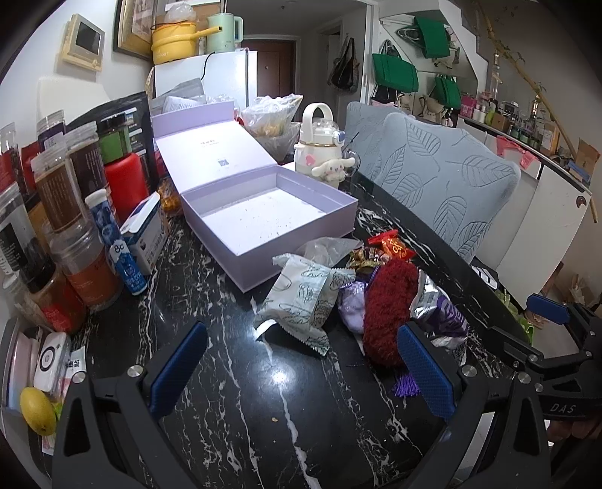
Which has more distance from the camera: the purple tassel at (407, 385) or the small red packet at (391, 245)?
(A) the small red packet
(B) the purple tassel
A
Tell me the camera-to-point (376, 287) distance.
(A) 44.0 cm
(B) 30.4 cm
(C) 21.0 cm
C
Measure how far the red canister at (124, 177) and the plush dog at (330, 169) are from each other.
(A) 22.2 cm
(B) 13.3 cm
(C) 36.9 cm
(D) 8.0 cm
C
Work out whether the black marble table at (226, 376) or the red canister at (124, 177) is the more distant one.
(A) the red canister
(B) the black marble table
A
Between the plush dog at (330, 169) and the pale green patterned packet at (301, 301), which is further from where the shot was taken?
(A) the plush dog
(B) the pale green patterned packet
A
